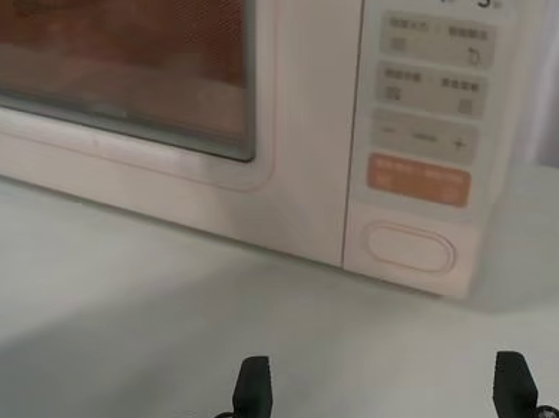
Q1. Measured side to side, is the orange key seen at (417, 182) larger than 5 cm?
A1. no

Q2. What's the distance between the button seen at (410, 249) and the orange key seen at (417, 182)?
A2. Estimated: 4.6 cm.

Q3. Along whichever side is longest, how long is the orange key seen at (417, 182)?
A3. Maybe 5.9 cm.

